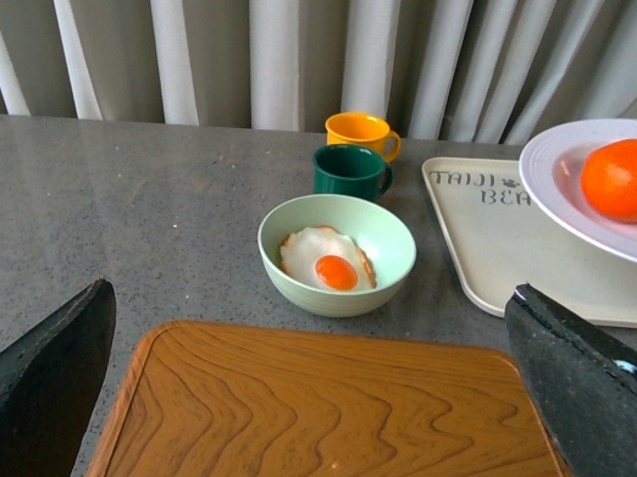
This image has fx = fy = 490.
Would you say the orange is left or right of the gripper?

Right

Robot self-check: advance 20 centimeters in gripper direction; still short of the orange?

Yep

